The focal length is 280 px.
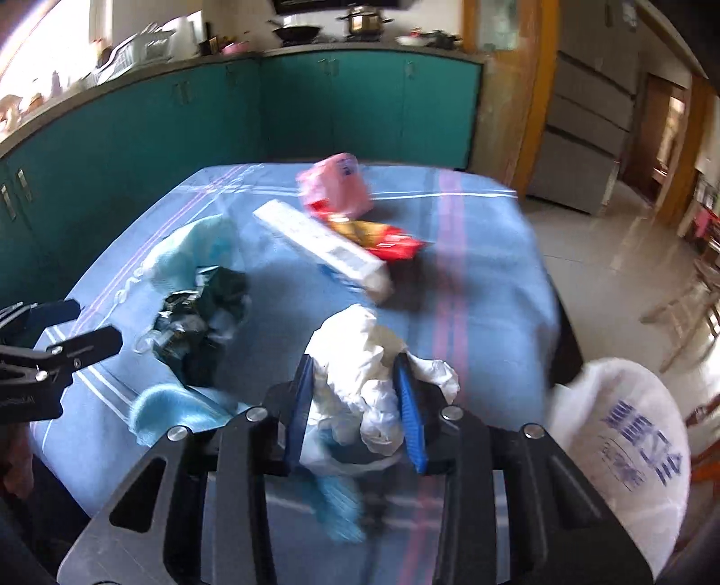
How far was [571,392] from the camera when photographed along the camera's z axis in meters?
0.15

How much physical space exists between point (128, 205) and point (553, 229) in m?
1.88

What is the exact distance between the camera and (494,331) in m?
0.19

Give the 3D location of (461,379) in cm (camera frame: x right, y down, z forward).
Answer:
(6.8, 5.7, 16.4)

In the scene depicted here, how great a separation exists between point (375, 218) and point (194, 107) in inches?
42.64

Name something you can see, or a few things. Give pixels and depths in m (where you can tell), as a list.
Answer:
- crumpled white paper wad (356, 356): 0.104 m
- long white box (324, 243): 0.197 m
- white plastic bag (630, 446)
- dark green wrapper (198, 315): 0.146 m
- crumpled blue wipe (167, 405): 0.136 m
- red snack wrapper (387, 239): 0.200 m

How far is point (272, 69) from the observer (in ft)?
3.83

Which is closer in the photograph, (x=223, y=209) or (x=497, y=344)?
(x=497, y=344)

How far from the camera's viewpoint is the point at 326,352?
0.12 meters

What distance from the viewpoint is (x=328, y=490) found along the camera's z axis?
0.11 m

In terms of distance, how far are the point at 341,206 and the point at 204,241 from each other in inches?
5.28

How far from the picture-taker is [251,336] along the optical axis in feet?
0.62

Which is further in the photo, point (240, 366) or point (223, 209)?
point (223, 209)

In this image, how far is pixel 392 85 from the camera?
1.22 m

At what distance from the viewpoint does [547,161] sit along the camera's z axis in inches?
47.10

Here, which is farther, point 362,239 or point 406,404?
point 362,239

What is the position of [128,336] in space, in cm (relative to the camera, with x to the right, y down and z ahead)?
(-20.0, 4.0, 18.1)

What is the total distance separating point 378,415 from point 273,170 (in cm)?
40.6
